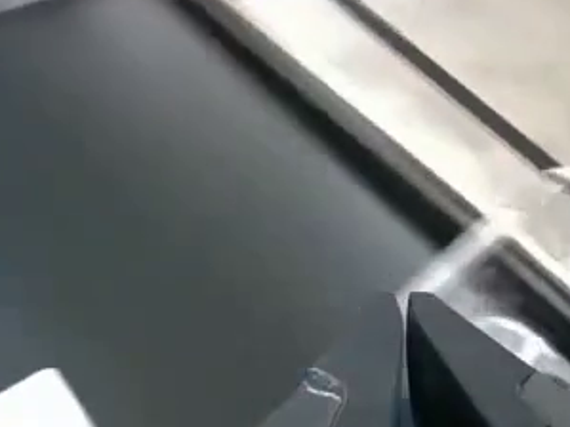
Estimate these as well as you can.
lens-to-pixel (437, 397) distance ... 80 mm
lens-to-pixel (557, 35) distance ... 1981 mm
lens-to-pixel (134, 101) distance ... 395 mm
lens-to-pixel (374, 25) distance ... 1870 mm
lens-to-pixel (365, 292) distance ... 327 mm
lens-to-pixel (353, 199) distance ... 367 mm
direct distance pixel (437, 397)–pixel (365, 292) ... 249 mm
depth reading for pixel (39, 31) ... 423 mm
